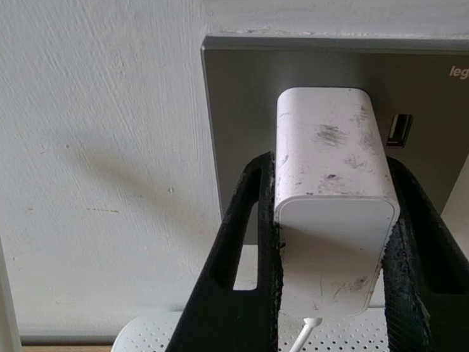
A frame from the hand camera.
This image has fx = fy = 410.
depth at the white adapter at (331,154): 103 millimetres
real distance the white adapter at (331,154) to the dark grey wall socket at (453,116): 51 millimetres
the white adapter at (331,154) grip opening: 28 millimetres
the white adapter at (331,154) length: 69 millimetres
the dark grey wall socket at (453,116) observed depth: 130 millimetres
